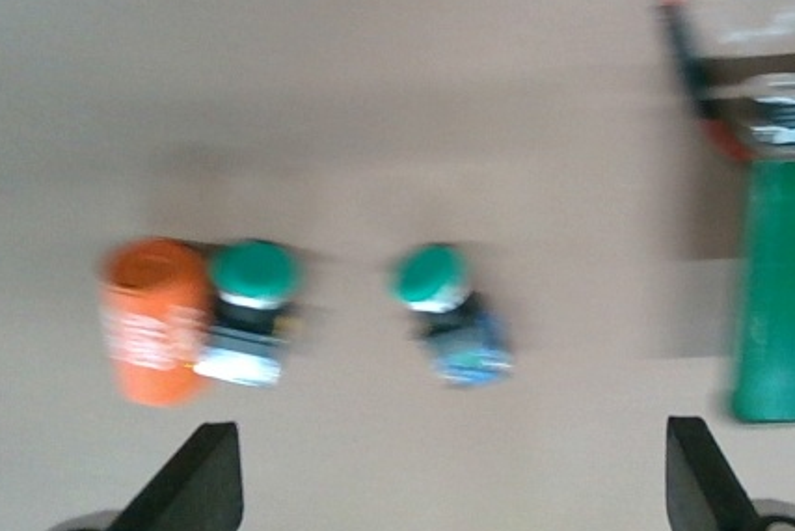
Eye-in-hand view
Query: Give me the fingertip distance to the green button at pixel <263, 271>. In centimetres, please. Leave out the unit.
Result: 23.5
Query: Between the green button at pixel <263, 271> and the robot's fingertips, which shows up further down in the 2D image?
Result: the robot's fingertips
